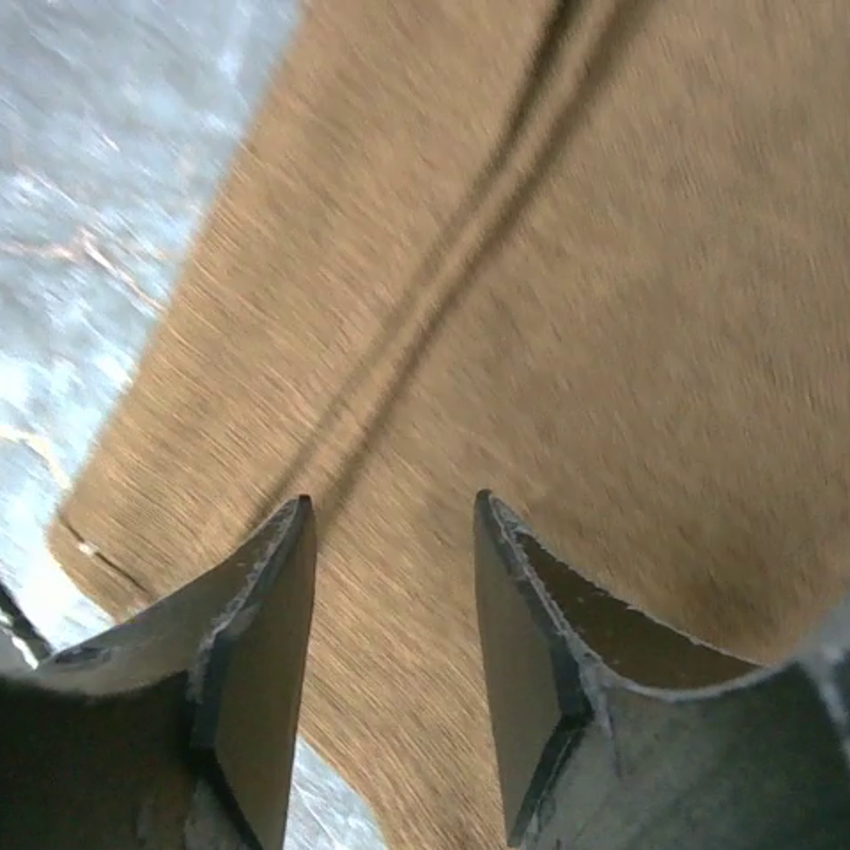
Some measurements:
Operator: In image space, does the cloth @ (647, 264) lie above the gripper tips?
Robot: Yes.
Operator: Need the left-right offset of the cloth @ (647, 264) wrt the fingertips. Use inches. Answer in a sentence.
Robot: Laterally, the cloth @ (647, 264) lies away from the gripper tips by 2.1in to the right.
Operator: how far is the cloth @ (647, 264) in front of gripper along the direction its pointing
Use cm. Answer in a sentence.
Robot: To be level with the cloth @ (647, 264), the gripper must still advance 4.5cm.
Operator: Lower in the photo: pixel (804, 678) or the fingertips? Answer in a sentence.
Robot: Pixel (804, 678) is lower in the photo.
